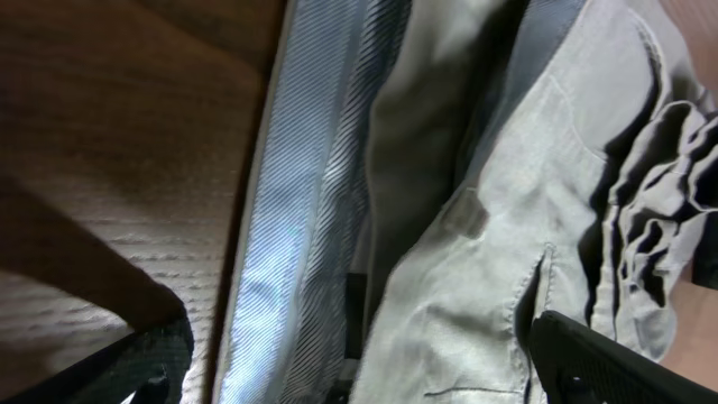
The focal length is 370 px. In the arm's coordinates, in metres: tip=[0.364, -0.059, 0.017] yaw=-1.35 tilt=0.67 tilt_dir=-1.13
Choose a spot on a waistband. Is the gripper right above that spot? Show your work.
Waistband: at (297, 226)
Going straight down, the gripper lands at: (358, 332)
Gap right in the picture: about -0.004 m
Gap up in the picture: about 0.023 m
Picture right, in the arm's axes = (cos(yaw), sin(yaw)) = (cos(-1.35), sin(-1.35)) = (0.219, -0.976)
Picture up, in the arm's axes = (-sin(yaw), cos(yaw)) = (0.976, 0.219)
Move = gap right * picture right + gap up * picture up = -0.004 * (0.219, -0.976) + 0.023 * (0.976, 0.219) = (0.022, 0.009) m
New position = tip + move = (0.364, -0.059) + (0.022, 0.009) = (0.386, -0.050) m
Length of the move = sqrt(0.022^2 + 0.009^2) = 0.024 m
Lined up (within 0.02 m)? 0.024 >= 0.02, so no
